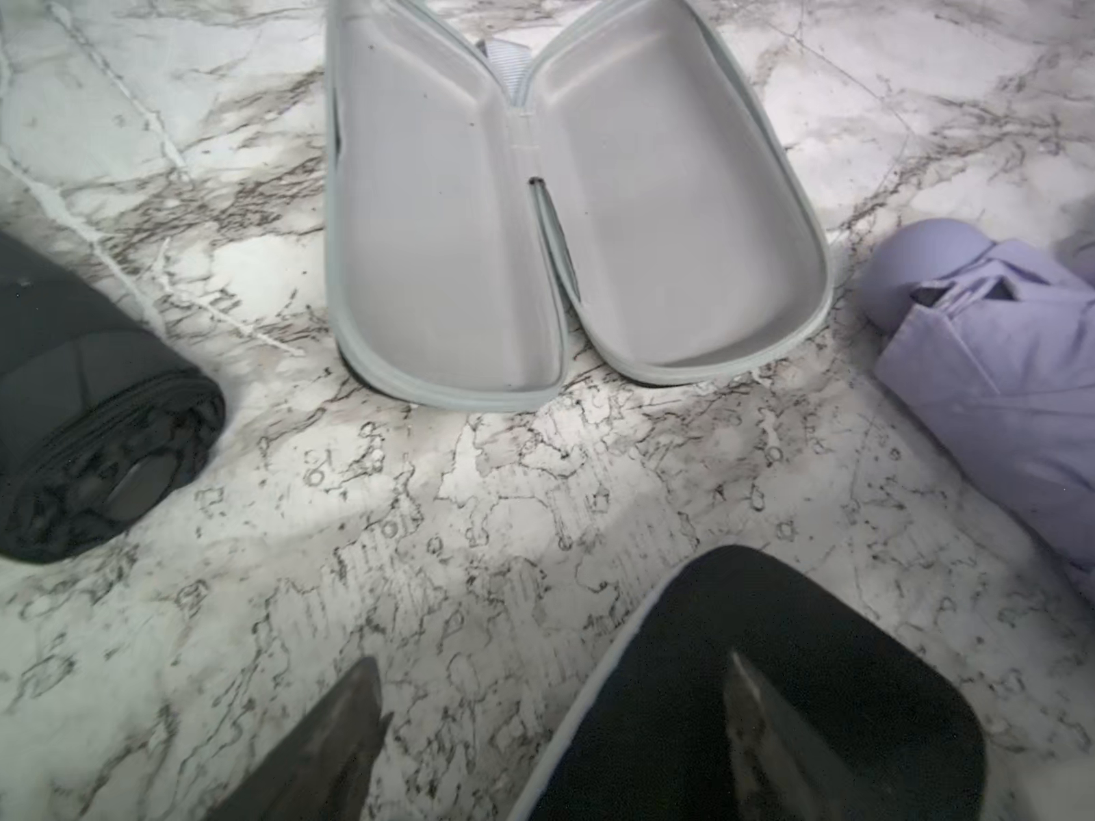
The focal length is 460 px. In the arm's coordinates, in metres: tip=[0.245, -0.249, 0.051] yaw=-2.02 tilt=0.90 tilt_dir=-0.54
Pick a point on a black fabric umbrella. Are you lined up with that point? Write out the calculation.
Black fabric umbrella: at (43, 420)
Going straight down, the gripper lands at: (524, 667)
Error right in the image ≈ -0.123 m
Error up in the image ≈ 0.054 m
Image right, in the arm's axes = (cos(yaw), sin(yaw)) = (cos(-2.02), sin(-2.02)) = (-0.434, -0.901)
Image up, in the arm's axes = (-sin(yaw), cos(yaw)) = (0.901, -0.434)
Move = error right × image right + error up × image up = -0.123 × (-0.434, -0.901) + 0.054 × (0.901, -0.434) = (0.102, 0.087) m
Target = tip + move = (0.245, -0.249) + (0.102, 0.087) = (0.347, -0.162) m
Distance to move = √(0.102² + 0.087²) = 0.134 m
Lined up (within 0.02 m)? 0.134 ≥ 0.02, so no
